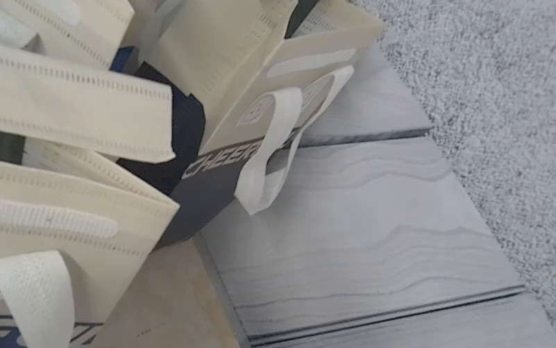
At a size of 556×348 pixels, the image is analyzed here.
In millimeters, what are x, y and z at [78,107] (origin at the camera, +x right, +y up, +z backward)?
(-73, 23, -163)

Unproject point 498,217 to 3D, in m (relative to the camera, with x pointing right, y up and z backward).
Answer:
(0.137, -0.030, -0.363)

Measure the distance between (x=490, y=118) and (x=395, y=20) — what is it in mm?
91

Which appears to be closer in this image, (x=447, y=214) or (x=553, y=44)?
(x=553, y=44)

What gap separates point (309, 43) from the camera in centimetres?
28.6

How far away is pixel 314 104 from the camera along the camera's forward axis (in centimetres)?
32.6

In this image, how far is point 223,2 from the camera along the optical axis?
0.892 ft

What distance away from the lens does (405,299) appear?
38.5 cm

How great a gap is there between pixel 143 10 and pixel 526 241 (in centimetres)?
27.8

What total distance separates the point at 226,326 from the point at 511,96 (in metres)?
0.292

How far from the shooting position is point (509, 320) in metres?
0.358

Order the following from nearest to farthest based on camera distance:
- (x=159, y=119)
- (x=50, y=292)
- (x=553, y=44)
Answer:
(x=50, y=292) → (x=159, y=119) → (x=553, y=44)

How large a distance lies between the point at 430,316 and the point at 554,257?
8.1cm

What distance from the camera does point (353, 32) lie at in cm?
31.6

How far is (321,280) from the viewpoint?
1.375ft

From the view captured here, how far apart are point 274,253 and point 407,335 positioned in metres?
0.123

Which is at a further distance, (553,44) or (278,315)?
(278,315)

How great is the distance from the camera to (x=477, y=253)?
0.368 m

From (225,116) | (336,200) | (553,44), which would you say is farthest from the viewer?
(336,200)

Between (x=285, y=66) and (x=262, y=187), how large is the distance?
3.76 inches

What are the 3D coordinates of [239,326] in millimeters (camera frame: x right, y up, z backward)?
(-40, -144, -468)

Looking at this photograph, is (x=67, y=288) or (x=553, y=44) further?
(x=553, y=44)

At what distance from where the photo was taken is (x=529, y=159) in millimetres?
352
